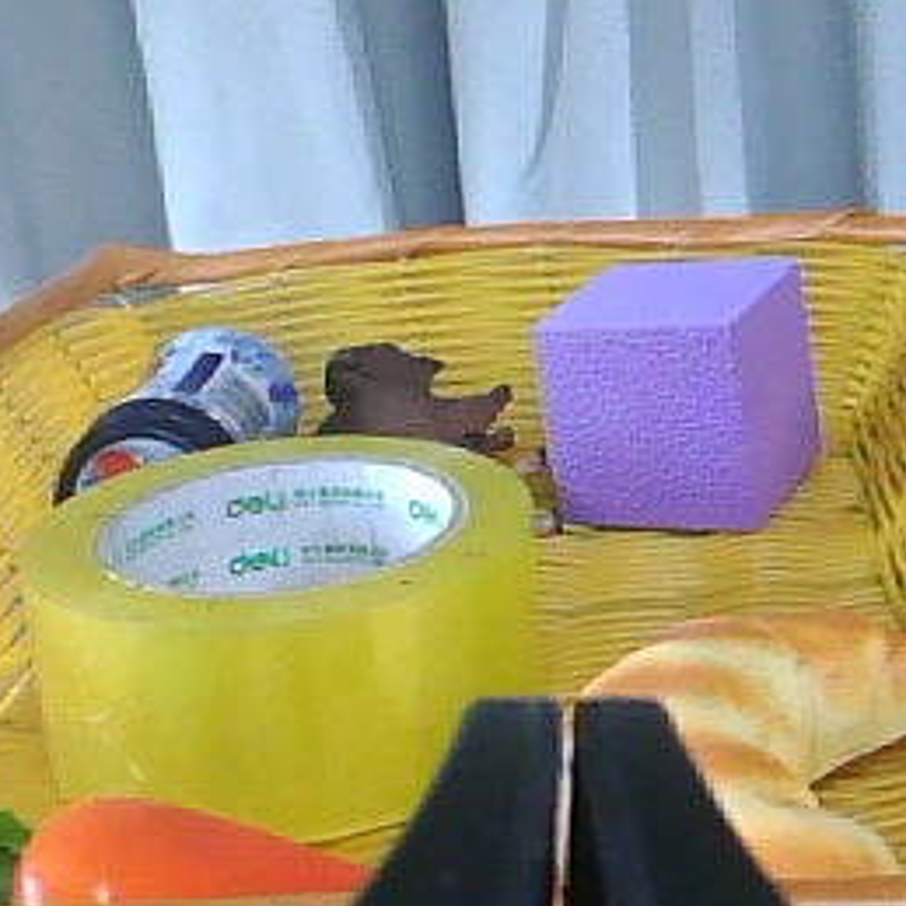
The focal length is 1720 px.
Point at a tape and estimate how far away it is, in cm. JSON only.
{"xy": [274, 620], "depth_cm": 33.3}
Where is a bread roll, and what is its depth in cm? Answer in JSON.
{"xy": [778, 697], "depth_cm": 32.1}
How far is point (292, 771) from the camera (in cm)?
34.0
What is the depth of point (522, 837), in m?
0.092
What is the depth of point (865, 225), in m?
0.563
